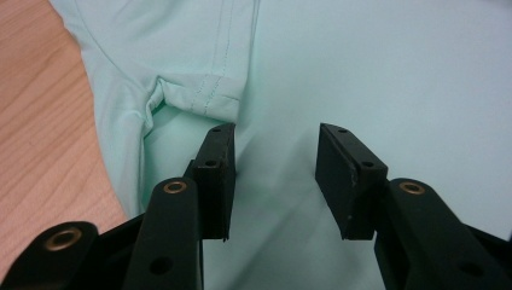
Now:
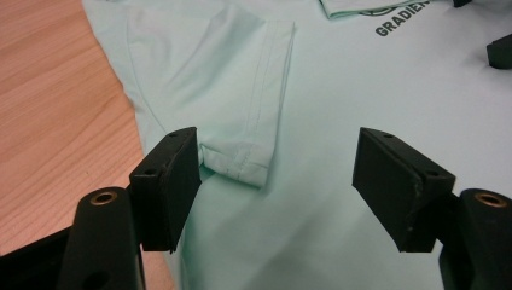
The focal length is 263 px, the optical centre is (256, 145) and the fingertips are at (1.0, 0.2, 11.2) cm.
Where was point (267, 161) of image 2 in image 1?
[238, 92]
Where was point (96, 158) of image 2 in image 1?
[41, 125]
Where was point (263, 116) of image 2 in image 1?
[233, 46]
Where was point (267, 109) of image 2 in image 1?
[237, 39]
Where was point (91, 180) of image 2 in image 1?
[36, 152]
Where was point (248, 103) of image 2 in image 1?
[215, 34]
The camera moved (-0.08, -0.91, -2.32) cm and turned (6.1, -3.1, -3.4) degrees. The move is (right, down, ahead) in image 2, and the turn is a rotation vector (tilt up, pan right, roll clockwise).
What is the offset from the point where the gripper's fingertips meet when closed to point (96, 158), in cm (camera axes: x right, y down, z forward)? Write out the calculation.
Match in image 1: (41, 125)
Lens distortion: small
With the camera's turn undone = (41, 125) rotated by (-6.1, 3.1, 3.4) degrees = (65, 142)
Parallax in x = 65 − 96 = -31 px
Pixels from centre = 65 − 256 = -191 px
Depth = (focal length × move right − pixels from centre × move ahead) / parallax = (263 × (-0.08) − (-191) × (-2.32)) / (-31) = (-21.04 − 443.12) / (-31) = -464.16 / (-31) = 15.0 cm
Right of the camera = (x − centre x) × depth / focal length = (96 − 256) × 15.0 / 263 = -9.1 cm
Down from the camera = (y − centre y) × depth / focal length = (158 − 145) × 15.0 / 263 = 0.7 cm
From the fingertips = (right, down, depth) − fingertips = (-9.1, 0.7, 15.0) − (1.0, 0.2, 11.2) = (-10.1, 0.5, 3.8) cm
If I closed now, would that point be between the fingertips? no
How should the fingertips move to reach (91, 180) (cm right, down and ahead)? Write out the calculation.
Match in image 1: (36, 152)
Lens distortion: small
With the camera's turn undone = (36, 152) rotated by (-6.1, 3.1, 3.4) degrees = (57, 167)
Parallax in x = 57 − 91 = -34 px
Pixels from centre = 57 − 256 = -199 px
Depth = (focal length × move right − pixels from centre × move ahead) / parallax = (263 × (-0.08) − (-199) × (-2.32)) / (-34) = (-21.04 − 461.68) / (-34) = -482.72 / (-34) = 14.2 cm
Right of the camera = (x − centre x) × depth / focal length = (91 − 256) × 14.2 / 263 = -8.9 cm
Down from the camera = (y − centre y) × depth / focal length = (180 − 145) × 14.2 / 263 = 1.9 cm
From the fingertips = (right, down, depth) − fingertips = (-8.9, 1.9, 14.2) − (1.0, 0.2, 11.2) = (-9.9, 1.7, 3.0) cm
If I closed now, would that point be between the fingertips? no
